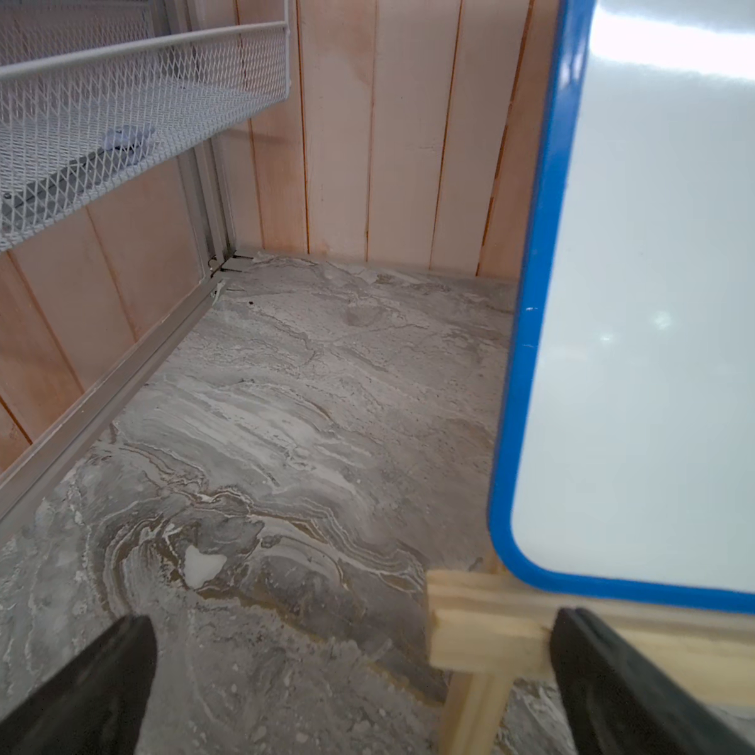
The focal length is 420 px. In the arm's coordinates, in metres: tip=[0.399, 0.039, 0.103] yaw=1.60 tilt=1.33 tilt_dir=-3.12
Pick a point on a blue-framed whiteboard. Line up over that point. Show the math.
Blue-framed whiteboard: at (740, 326)
Spot straight below the gripper: (353, 735)
Gap right in the image ≈ 0.082 m
Gap up in the image ≈ 0.036 m
Image right, in the arm's axes = (cos(yaw), sin(yaw)) = (cos(1.60), sin(1.60)) = (-0.029, 1.000)
Image up, in the arm's axes = (-sin(yaw), cos(yaw)) = (-1.000, -0.029)
Move = gap right × image right + gap up × image up = 0.082 × (-0.029, 1.000) + 0.036 × (-1.000, -0.029) = (-0.038, 0.081) m
New position = tip + move = (0.399, 0.039) + (-0.038, 0.081) = (0.361, 0.120) m
Length of the move = √((-0.038)² + 0.081²) = 0.089 m
Lined up before the move (within 0.02 m)? 0.089 ≥ 0.02, so no
